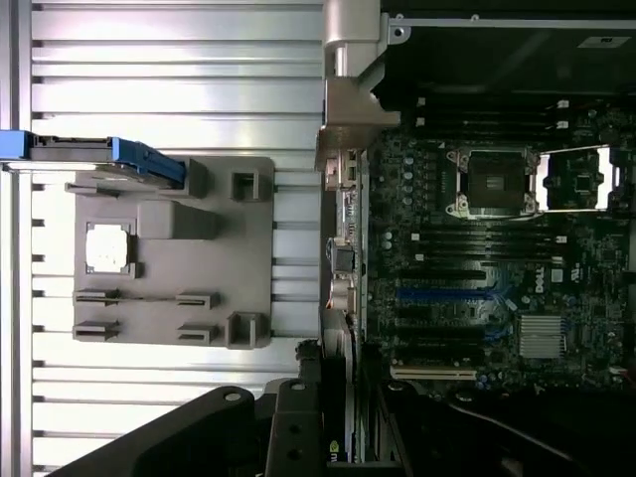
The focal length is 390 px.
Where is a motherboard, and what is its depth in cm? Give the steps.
Position in the image: (500, 275)
Edges: (498, 388), (501, 139)
Size in pixels = sqrt((501 - 498)^2 + (388 - 139)^2) = 249 px
Real size: about 26.0 cm
Distance from the camera = focal length * real size / size in pixels = 390 * 26.0 / 249 = 40.7 cm
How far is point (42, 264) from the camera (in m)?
0.440
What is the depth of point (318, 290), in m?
0.428
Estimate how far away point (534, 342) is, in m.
0.398
